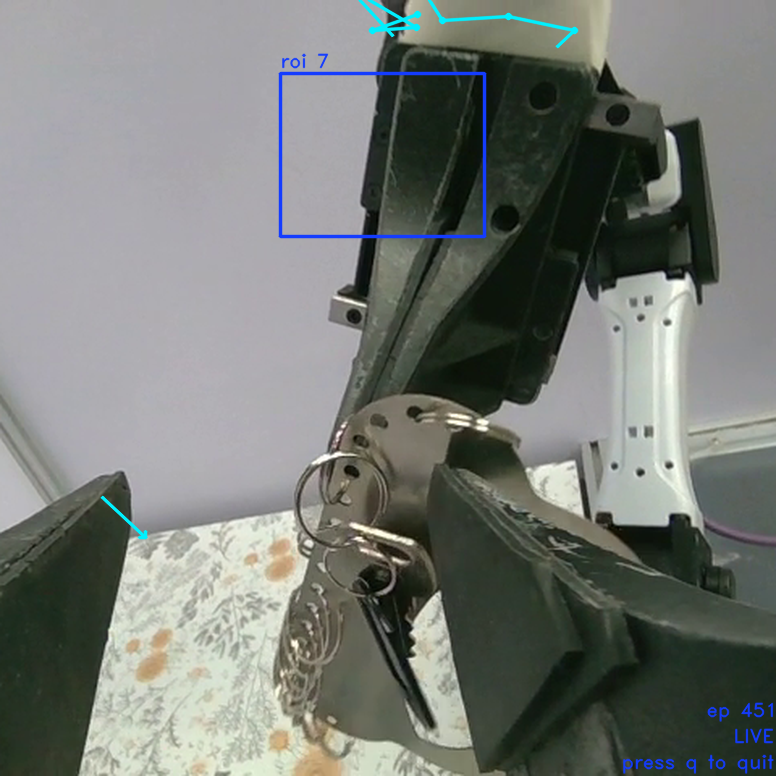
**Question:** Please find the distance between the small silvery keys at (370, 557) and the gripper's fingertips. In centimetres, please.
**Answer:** The fingertips are 3.5 cm from the small silvery keys at (370, 557).

